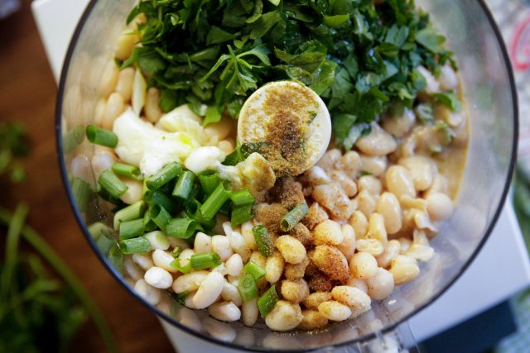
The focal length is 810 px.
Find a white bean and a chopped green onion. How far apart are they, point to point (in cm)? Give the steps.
White bean: pixel (390, 212), depth ≈ 34.7 cm
Chopped green onion: pixel (214, 202), depth ≈ 32.6 cm
Difference in the image plane ≈ 7.4 cm
Depth difference = 34.7 - 32.6 = 2.1 cm
Straight-line distance = √(difference in the image plane² + depth difference²) = √(7.4² + 2.1²) = 7.7 cm
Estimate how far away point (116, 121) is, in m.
0.344
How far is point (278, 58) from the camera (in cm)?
34.0
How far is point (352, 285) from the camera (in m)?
0.327
